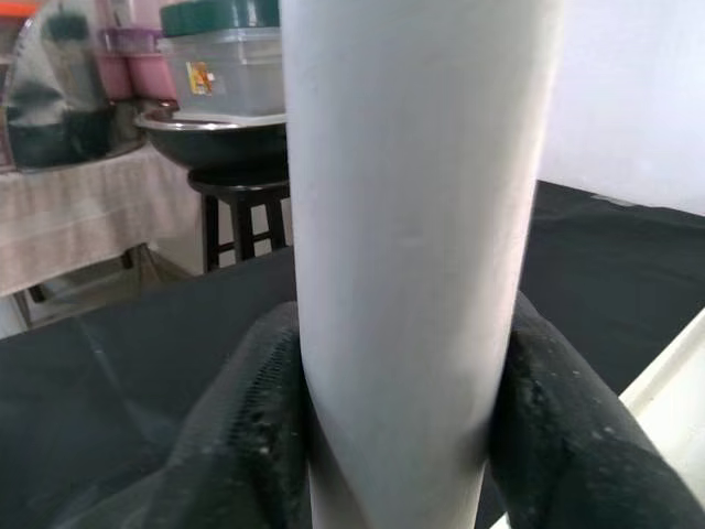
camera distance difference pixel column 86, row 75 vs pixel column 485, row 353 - 0.70 m.
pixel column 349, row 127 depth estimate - 0.05 m.
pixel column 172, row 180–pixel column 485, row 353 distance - 0.90 m.
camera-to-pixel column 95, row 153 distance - 0.78 m.
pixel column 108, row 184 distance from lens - 0.79 m.
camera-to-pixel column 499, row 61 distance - 0.05 m.
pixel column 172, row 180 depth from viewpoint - 0.86 m.
